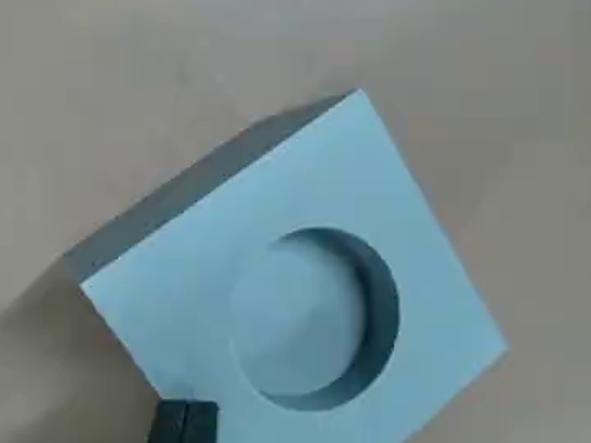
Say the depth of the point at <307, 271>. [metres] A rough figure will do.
0.19 m.
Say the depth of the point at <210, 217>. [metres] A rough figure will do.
0.16 m.
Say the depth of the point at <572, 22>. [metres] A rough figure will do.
0.30 m.
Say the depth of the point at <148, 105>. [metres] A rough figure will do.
0.23 m.
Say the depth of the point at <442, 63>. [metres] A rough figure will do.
0.28 m.
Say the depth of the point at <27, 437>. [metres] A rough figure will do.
0.22 m.
